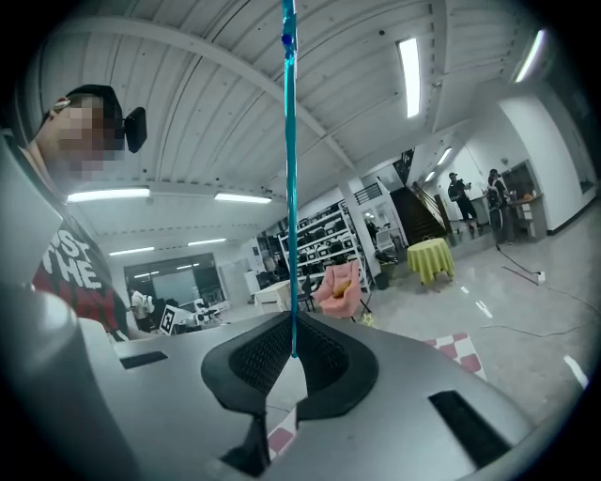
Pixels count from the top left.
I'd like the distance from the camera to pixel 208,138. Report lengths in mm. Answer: It's about 1340 millimetres away.
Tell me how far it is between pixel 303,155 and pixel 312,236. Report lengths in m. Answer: Roughly 1.896 metres in a straight line.
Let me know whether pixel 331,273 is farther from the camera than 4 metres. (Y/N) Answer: N
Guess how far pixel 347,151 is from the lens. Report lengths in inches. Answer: Maybe 99.5 inches.
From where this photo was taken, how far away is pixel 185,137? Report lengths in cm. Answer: 116.5 centimetres, roughly.
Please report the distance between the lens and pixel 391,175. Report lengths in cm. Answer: 803.7 centimetres, roughly.
